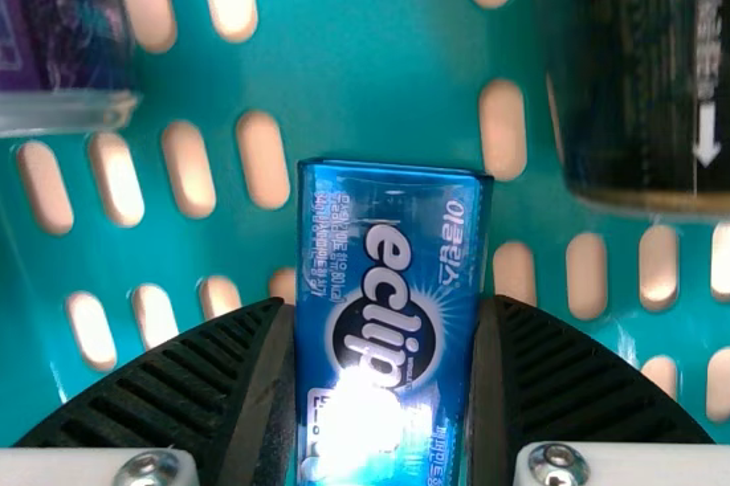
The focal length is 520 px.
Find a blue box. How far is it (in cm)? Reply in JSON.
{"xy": [392, 235], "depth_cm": 10.5}
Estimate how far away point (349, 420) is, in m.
0.113
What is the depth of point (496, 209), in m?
0.124
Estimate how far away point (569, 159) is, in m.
0.086
